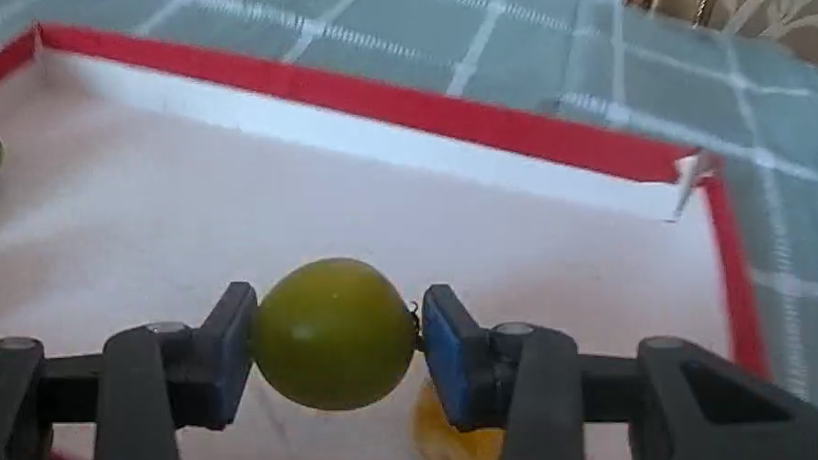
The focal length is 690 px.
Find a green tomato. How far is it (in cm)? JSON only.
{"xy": [333, 331], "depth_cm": 12.1}
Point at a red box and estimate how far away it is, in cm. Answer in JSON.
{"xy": [742, 276], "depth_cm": 20.2}
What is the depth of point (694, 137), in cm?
34.8
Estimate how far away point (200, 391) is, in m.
0.089
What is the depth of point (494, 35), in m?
0.428
